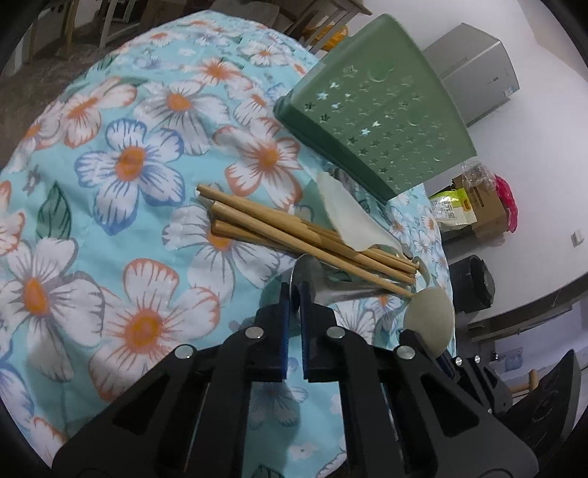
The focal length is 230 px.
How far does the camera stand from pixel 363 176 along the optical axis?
9.57 inches

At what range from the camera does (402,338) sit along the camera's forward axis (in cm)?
13.5

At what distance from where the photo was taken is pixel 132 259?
8.3cm

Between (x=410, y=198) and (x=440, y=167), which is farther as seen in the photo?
(x=410, y=198)

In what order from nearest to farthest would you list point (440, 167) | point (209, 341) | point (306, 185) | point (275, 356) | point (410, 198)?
1. point (275, 356)
2. point (209, 341)
3. point (306, 185)
4. point (440, 167)
5. point (410, 198)

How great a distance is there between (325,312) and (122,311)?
0.089 metres

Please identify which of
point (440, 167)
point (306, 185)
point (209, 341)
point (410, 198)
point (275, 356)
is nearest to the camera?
point (275, 356)

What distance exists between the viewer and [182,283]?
9.5cm

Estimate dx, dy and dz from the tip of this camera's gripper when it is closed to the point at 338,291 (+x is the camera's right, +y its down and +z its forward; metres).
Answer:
(0.031, 0.006, 0.025)

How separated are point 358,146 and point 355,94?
5.8cm

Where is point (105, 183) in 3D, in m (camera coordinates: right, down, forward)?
(-0.095, -0.026, 0.081)

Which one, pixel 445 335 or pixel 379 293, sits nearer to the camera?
pixel 445 335

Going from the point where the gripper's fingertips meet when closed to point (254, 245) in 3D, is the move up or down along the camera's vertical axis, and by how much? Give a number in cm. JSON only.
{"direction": "up", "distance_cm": 2.9}

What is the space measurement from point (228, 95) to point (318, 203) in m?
0.111

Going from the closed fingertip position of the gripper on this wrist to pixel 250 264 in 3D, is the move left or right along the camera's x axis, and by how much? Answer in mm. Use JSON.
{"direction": "left", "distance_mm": 25}

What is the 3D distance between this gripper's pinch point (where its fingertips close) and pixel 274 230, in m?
0.039

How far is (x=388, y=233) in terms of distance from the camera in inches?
8.71

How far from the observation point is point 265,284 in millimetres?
123

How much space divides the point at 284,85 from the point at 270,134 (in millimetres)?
111

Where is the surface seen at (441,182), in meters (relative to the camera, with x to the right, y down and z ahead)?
(1.404, -0.502, 1.800)

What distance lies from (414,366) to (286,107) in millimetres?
206

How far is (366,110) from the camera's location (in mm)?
175

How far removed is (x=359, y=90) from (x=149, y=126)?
0.537 feet

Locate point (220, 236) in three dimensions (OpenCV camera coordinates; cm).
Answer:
(-4.0, 0.1, 11.7)

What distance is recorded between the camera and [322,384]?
4.55 inches

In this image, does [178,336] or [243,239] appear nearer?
[178,336]

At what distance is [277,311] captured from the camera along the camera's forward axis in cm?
9.4
